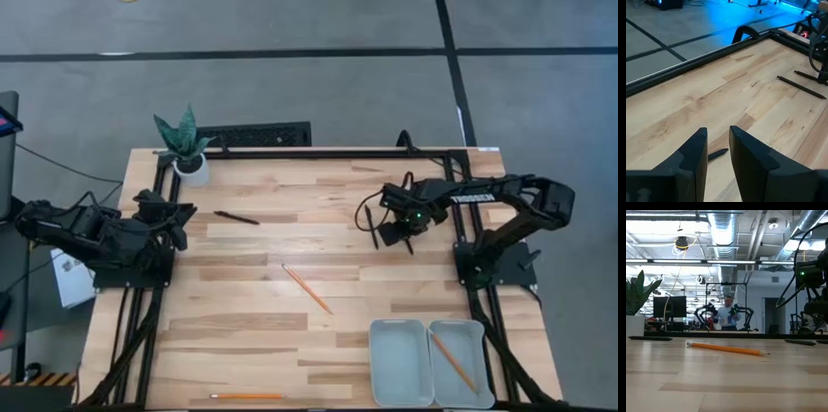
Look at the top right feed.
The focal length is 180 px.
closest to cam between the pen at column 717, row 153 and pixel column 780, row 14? the pen at column 717, row 153
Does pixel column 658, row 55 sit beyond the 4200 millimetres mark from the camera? nope
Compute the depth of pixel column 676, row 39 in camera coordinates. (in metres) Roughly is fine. about 2.43 metres
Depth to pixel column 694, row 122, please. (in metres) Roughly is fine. about 0.37 metres
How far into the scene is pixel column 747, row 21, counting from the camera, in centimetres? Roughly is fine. about 361 centimetres
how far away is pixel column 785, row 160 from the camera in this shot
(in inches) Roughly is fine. about 3 inches
